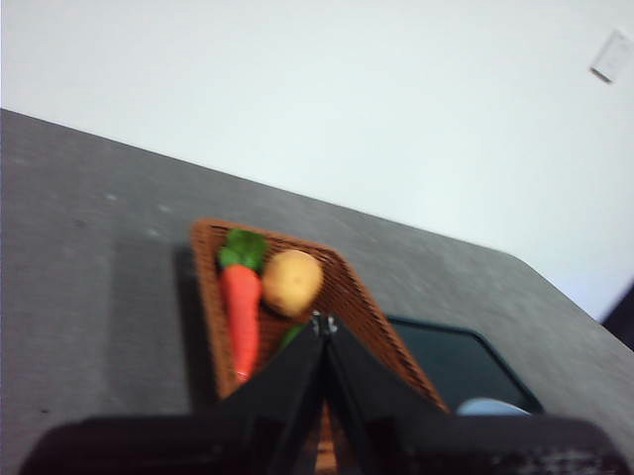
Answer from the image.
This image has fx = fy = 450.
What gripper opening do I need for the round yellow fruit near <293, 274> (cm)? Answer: about 6.0 cm
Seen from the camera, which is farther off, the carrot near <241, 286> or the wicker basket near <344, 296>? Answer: the wicker basket
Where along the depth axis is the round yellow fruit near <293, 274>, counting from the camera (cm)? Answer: about 46.1 cm
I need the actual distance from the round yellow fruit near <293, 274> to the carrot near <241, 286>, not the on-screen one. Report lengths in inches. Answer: about 2.2 in
